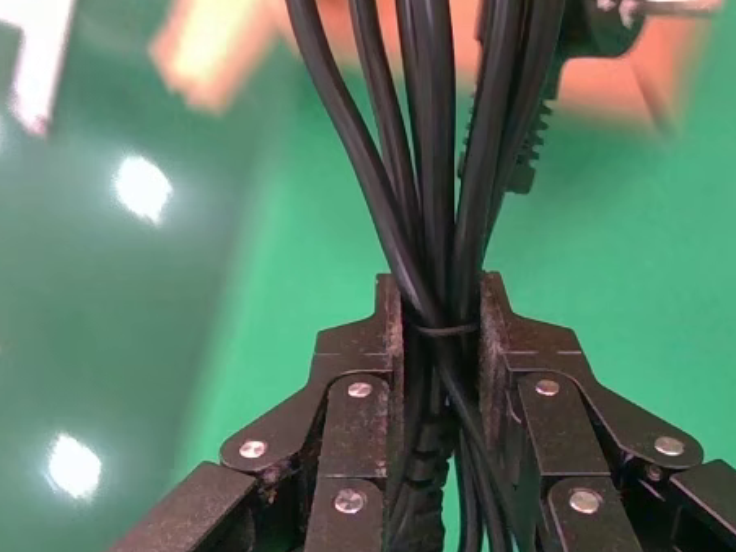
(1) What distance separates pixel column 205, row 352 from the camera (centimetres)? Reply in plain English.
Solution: Relative to the camera, pixel column 205, row 352 sits at a depth of 42.6 centimetres.
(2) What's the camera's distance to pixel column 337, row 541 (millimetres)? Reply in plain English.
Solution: The distance from the camera to pixel column 337, row 541 is 88 millimetres.
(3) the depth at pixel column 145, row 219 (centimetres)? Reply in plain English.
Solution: The distance from the camera to pixel column 145, row 219 is 45.8 centimetres.
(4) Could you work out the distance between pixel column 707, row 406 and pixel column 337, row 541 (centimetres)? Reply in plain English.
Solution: Straight-line distance, pixel column 707, row 406 to pixel column 337, row 541: 24.5 centimetres.
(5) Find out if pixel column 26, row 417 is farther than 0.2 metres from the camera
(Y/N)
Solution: Y.
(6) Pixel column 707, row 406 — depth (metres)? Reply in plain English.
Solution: Measured from the camera, pixel column 707, row 406 is 0.285 metres away.
